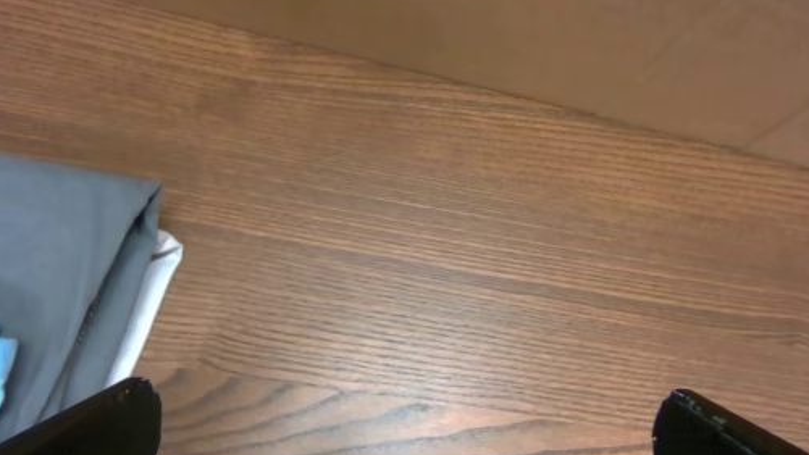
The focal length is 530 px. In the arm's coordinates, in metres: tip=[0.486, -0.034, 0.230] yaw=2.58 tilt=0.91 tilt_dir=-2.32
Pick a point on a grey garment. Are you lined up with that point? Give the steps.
Grey garment: at (57, 223)
Going straight down, the gripper lands at: (312, 447)
Error right in the picture ~ -0.134 m
Error up in the picture ~ 0.092 m
Picture right, in the arm's axes = (cos(yaw), sin(yaw)) = (cos(2.58), sin(2.58)) = (-0.846, 0.533)
Picture up, in the arm's axes = (-sin(yaw), cos(yaw)) = (-0.533, -0.846)
Move = error right * picture right + error up * picture up = -0.134 * (-0.846, 0.533) + 0.092 * (-0.533, -0.846) = (0.064, -0.149) m
Goal = tip + move = (0.486, -0.034) + (0.064, -0.149) = (0.550, -0.183) m
Length of the move = sqrt(0.064**2 + (-0.149)**2) = 0.162 m
Lined up (within 0.02 m)? 0.162 >= 0.02, so no
